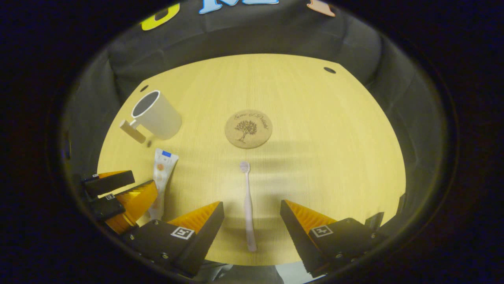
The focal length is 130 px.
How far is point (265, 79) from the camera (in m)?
0.34
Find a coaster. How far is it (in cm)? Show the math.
Location: (249, 126)
Edges: (225, 129), (271, 129)
Span in the image = 271 - 225 = 46 px
Physical span: about 9.9 cm
Distance from the camera = focal length * physical span / span in the image = 130 * 9.9 / 46 = 28.0 cm
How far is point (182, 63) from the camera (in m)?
0.47
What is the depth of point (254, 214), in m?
0.19
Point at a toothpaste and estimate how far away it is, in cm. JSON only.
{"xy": [165, 159], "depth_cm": 21.0}
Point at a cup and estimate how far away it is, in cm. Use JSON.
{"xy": [154, 113], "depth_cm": 18.0}
